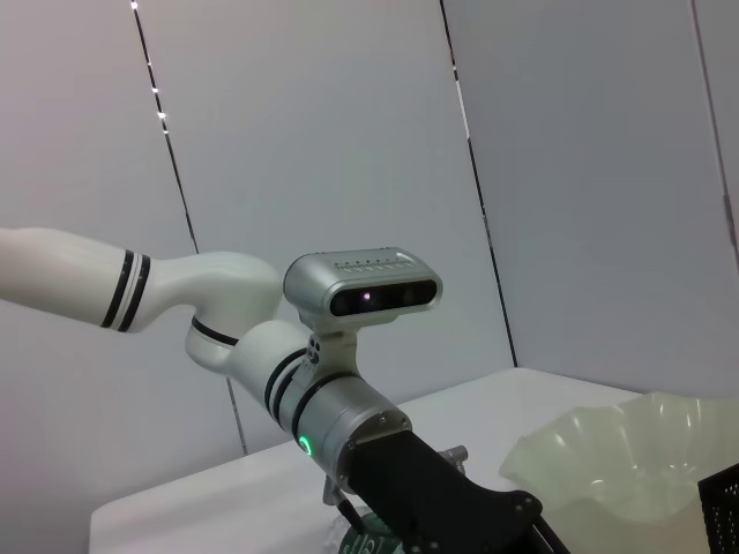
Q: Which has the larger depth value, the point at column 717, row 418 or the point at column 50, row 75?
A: the point at column 50, row 75
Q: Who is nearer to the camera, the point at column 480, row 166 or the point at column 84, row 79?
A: the point at column 84, row 79
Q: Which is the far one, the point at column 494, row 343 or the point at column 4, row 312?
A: the point at column 494, row 343
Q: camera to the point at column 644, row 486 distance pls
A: 0.565m
